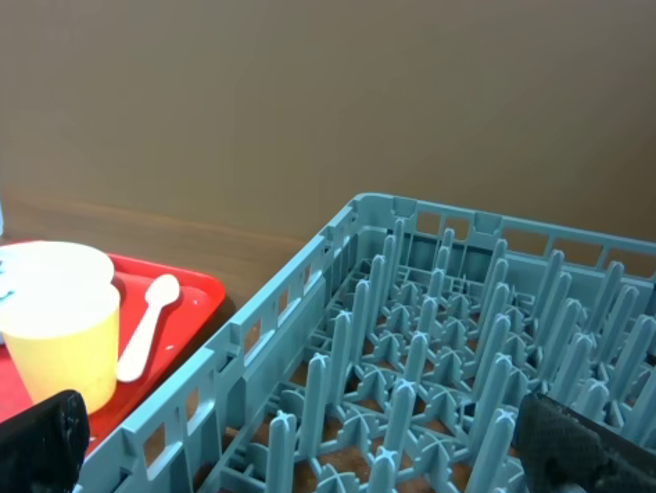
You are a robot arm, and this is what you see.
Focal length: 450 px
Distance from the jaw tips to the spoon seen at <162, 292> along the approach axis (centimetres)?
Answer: 34.1
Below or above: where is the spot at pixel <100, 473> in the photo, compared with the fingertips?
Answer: below
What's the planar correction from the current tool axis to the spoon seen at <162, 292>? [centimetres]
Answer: 15.0 left, then 16.8 down
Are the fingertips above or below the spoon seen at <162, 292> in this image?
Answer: below
